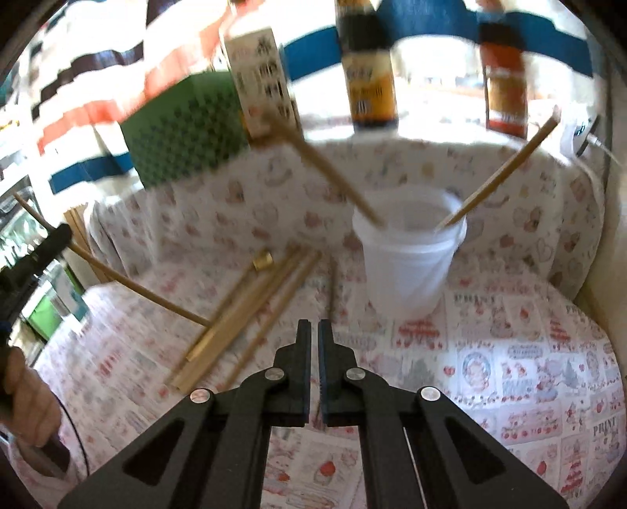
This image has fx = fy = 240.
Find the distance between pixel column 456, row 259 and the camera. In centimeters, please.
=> 26.9
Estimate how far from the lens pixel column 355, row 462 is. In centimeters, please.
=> 12.4
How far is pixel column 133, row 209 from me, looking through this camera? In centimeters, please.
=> 38.1
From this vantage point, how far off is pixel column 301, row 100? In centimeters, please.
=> 27.3
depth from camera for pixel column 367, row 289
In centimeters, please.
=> 24.9
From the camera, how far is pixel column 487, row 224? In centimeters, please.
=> 23.6
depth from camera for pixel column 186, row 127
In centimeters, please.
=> 22.9
